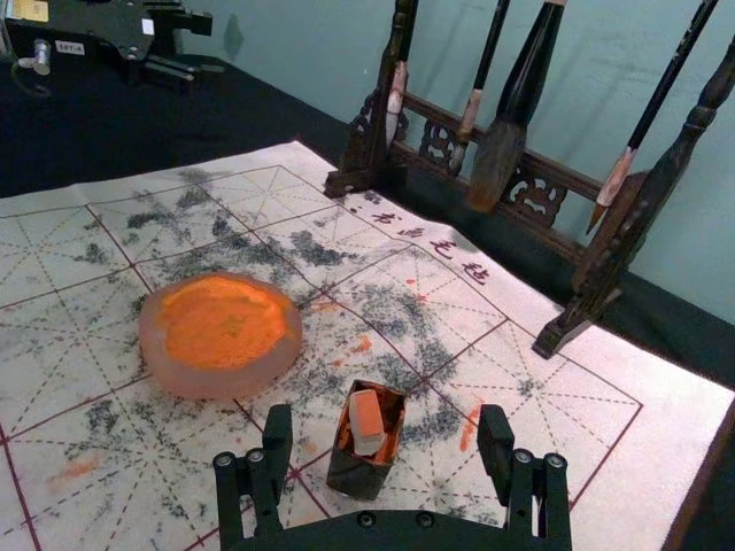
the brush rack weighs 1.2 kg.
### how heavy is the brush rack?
the brush rack weighs 1.2 kg.

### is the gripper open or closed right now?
it's open

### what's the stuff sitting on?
a white mat with grid lines and ink stains

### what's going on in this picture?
a robot gripper is over a small dark box holding an orange-ended block, next to a round dish with orange in it and a wooden rack of hanging brushes on a stained mat.

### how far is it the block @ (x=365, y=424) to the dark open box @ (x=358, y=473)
~3.9 cm

